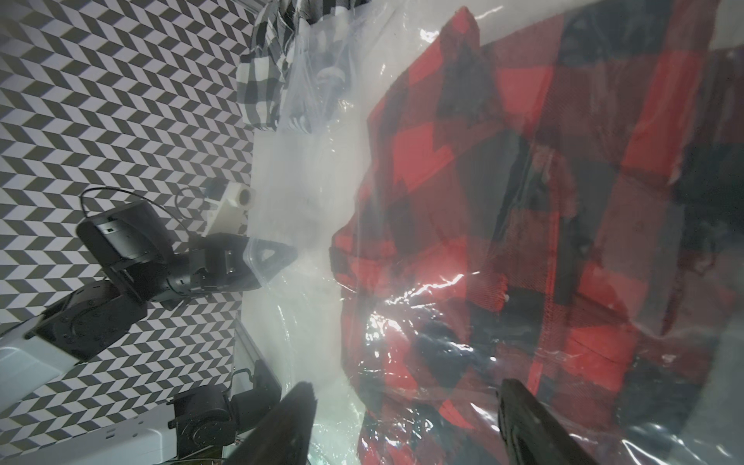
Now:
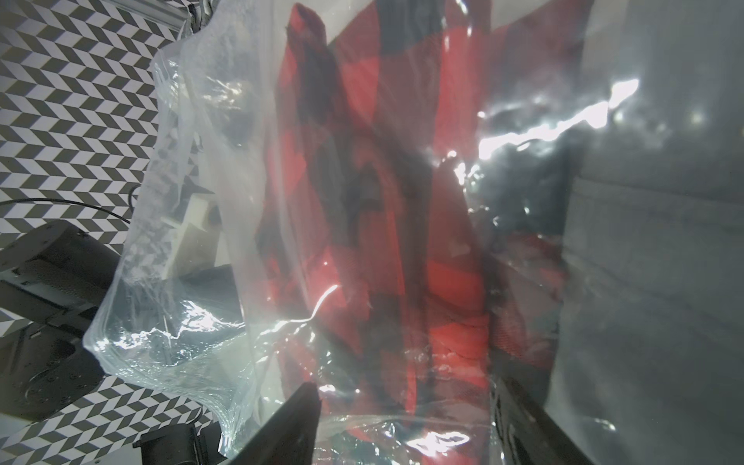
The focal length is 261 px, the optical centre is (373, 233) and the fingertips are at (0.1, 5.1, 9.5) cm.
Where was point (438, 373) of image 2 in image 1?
[568, 372]
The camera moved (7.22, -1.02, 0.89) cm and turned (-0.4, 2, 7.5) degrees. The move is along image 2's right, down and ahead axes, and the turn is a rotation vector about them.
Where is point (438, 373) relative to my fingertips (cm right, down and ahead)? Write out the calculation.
Same point in image 1: (568, 372)
Lens distortion: small
With the camera's turn undone = (568, 372) rotated by (0.4, -2, -7.5) degrees = (569, 341)
Disparity in x = 569 - 438 = 131 px
Pixels from centre = 569 - 373 = 196 px
Depth = (focal length · move right - pixels from centre · move ahead) / disparity = (261 · 7.22 - 196 · 0.89) / 131 = (1884.42 - 174.44) / 131 = 1709.98 / 131 = 13.1 cm
Right of the camera ≈ 3.2 cm
Down from the camera ≈ 6.6 cm
Offset = (right, down, depth) - fingertips = (3.2, 6.6, 13.1) - (0.1, 5.1, 9.5) = (3.1, 1.5, 3.6) cm
If I closed now, would that point be between the fingertips? no
